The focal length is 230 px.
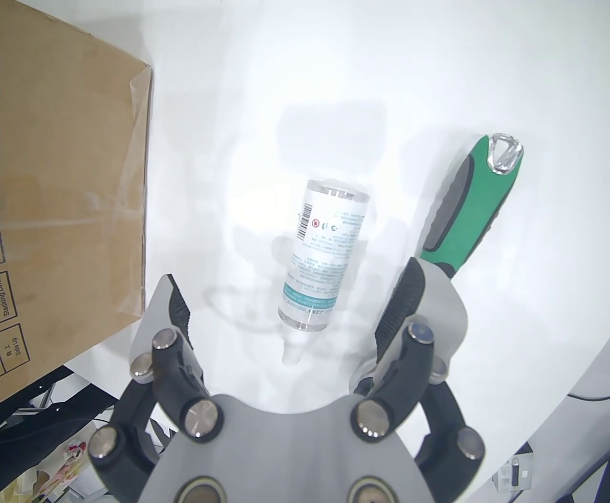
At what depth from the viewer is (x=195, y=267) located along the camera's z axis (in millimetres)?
211

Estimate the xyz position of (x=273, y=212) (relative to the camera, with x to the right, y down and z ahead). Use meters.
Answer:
(-0.020, -0.027, 0.176)

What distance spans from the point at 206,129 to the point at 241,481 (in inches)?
7.77

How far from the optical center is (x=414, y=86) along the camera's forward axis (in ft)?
0.426

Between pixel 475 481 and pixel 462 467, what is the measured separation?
0.247 metres

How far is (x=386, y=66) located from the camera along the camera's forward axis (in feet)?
0.428

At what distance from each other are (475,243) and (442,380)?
0.277ft

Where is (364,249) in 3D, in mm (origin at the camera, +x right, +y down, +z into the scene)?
(46, 1, 165)

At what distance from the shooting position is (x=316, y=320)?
15.2cm

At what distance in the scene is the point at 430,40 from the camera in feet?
0.396

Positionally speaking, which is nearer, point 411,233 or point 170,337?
point 170,337

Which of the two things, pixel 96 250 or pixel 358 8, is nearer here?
pixel 358 8

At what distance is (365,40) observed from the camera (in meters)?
0.129

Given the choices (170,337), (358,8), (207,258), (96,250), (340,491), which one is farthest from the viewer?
(207,258)

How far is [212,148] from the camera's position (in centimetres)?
17.5

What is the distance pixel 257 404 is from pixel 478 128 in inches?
11.73

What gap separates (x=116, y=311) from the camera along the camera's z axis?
197 mm

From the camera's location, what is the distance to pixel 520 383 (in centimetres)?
16.0

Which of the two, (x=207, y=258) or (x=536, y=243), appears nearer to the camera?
(x=536, y=243)

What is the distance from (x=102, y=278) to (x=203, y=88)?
163mm

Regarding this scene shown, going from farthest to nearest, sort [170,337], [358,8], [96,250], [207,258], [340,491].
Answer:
1. [207,258]
2. [96,250]
3. [358,8]
4. [170,337]
5. [340,491]

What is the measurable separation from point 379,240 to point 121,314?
0.757 feet

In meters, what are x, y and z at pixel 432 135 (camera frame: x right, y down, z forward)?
(0.080, -0.069, 0.135)
